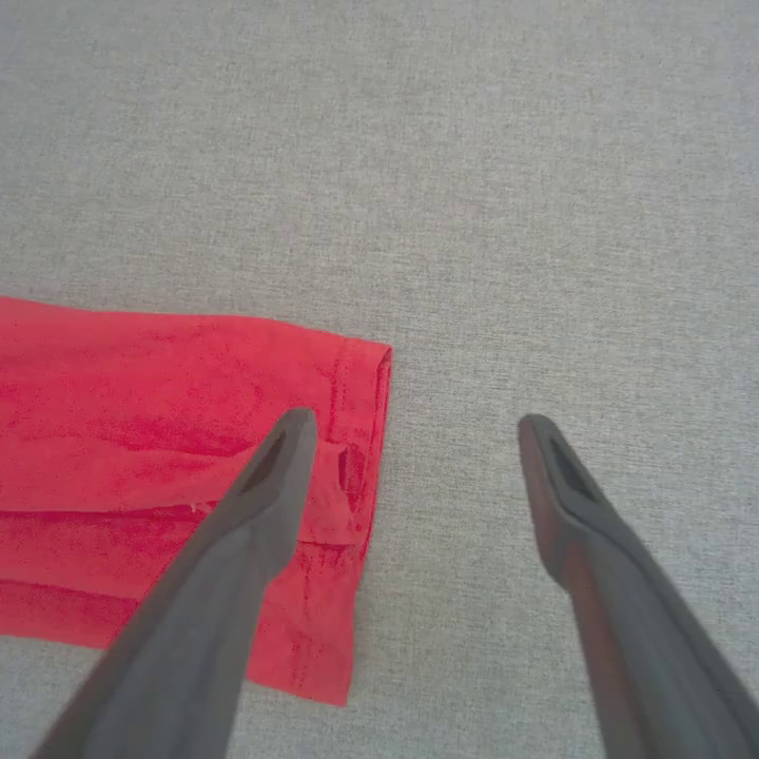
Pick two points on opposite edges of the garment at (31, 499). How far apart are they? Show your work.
True span ≈ 13.1 cm
Opposite edges: (13, 633), (59, 306)
Span in the image = sqrt((59 - 13)^2 + (633 - 306)^2) = 330 px
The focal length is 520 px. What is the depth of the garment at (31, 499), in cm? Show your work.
Depth = focal length * true span / span in the image = 520 * 13.1 / 330 = 20.6 cm
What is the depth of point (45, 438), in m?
0.208
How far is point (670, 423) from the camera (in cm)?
20.7
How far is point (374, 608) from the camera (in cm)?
19.7
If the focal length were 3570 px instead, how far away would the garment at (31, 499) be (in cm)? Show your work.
Depth = focal length * true span / span in the image = 3570 * 13.1 / 330 = 141.7 cm
